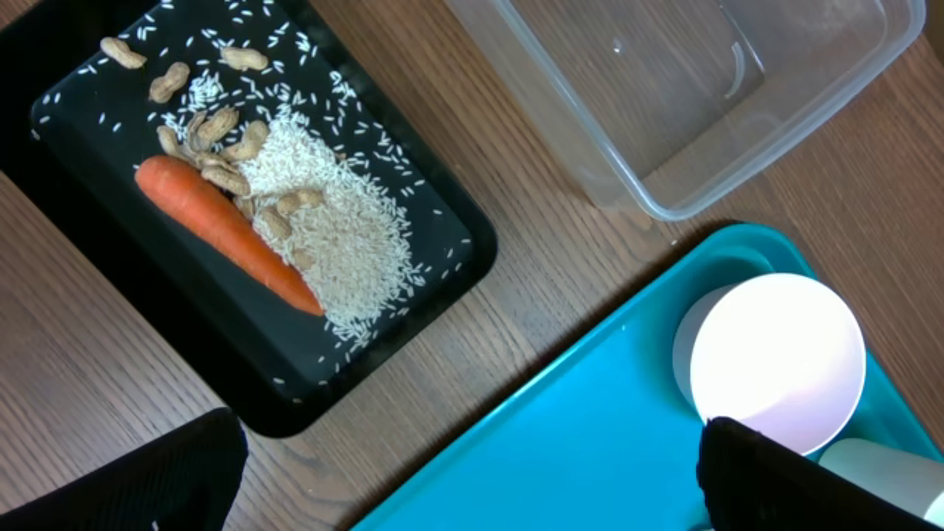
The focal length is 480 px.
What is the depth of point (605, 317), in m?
0.34
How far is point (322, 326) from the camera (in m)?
0.31
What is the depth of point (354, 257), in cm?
30.7
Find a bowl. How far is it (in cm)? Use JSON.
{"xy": [775, 362], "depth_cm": 33.3}
